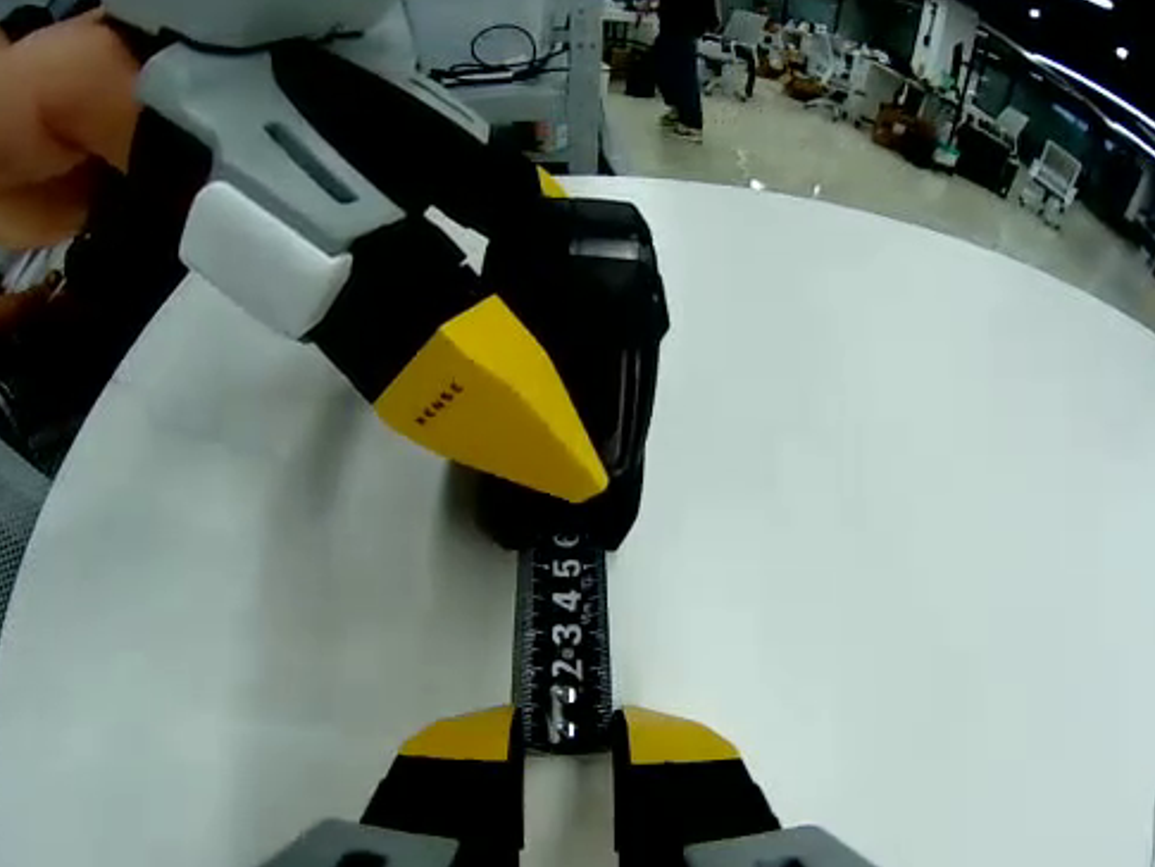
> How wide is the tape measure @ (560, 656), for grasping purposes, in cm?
About 2.3 centimetres.
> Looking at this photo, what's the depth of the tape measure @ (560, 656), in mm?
About 118 millimetres.
